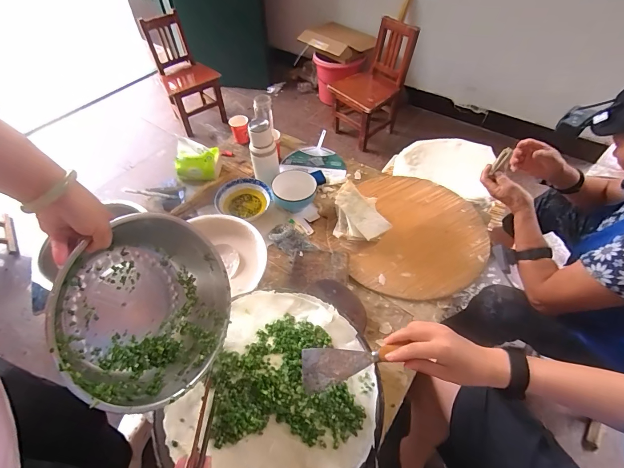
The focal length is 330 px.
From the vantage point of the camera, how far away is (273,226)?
100.0 centimetres

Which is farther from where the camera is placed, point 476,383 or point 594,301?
point 594,301

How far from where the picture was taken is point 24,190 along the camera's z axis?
0.333m

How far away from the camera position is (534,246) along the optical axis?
821 millimetres

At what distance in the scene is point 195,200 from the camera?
3.295 feet

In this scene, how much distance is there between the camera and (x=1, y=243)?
158.3cm

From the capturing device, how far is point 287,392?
1.781 feet

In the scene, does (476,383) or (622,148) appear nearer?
(476,383)

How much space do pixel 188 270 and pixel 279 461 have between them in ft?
1.116

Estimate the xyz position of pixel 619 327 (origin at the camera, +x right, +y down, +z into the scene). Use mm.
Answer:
(675, 207, 766)

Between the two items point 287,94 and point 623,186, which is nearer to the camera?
point 623,186

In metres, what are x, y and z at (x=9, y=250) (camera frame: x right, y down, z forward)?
(-1.615, 0.087, 1.626)

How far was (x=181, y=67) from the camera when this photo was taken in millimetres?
2124

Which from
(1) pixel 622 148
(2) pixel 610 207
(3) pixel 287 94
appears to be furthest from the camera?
(3) pixel 287 94

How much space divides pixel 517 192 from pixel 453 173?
1.542 ft

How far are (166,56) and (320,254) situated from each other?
6.386 feet

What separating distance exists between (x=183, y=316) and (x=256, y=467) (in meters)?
0.270

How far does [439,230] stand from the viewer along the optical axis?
979 millimetres

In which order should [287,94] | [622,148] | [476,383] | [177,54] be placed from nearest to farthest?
[476,383], [622,148], [177,54], [287,94]

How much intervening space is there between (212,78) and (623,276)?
2133 millimetres

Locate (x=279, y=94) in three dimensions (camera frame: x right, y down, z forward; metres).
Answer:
(-0.252, -1.061, 2.443)

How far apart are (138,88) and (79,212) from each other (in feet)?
7.521

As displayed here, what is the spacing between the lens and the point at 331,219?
1018 mm
